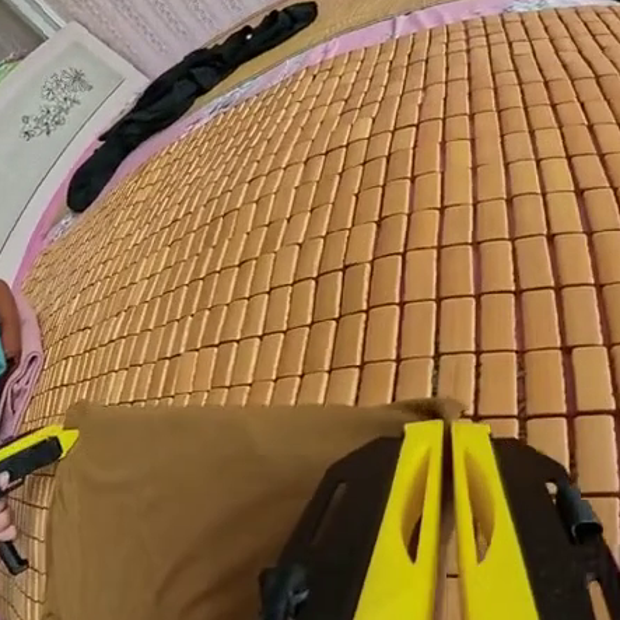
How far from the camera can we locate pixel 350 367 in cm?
25.5

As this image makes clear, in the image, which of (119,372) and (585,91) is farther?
(119,372)

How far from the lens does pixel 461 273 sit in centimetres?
24.2

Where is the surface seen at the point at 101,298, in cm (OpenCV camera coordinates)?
(-31.5, -3.2, 58.1)

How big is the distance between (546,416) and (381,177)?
0.817 ft

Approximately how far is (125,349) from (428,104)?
41.5 centimetres

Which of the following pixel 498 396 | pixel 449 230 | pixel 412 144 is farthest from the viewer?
pixel 412 144

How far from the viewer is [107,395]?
440 mm

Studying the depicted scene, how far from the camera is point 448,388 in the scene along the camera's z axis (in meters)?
0.20

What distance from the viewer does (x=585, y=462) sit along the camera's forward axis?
14.2 centimetres

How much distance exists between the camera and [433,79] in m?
0.41

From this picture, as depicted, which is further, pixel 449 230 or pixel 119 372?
pixel 119 372

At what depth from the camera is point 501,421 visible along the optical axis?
0.18m

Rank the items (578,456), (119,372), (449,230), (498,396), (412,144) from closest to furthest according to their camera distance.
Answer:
(578,456)
(498,396)
(449,230)
(412,144)
(119,372)

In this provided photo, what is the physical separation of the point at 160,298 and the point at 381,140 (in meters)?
0.29

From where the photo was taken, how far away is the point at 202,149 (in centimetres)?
66.2

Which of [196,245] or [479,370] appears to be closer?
[479,370]

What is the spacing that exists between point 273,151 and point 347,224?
0.691ft

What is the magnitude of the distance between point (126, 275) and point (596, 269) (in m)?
0.56

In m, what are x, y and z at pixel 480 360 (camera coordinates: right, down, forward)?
(0.094, 0.026, 0.204)

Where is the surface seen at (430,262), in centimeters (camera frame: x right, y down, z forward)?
(7.9, -3.4, 26.0)

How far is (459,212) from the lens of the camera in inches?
10.69

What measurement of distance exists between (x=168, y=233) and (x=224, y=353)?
0.886ft
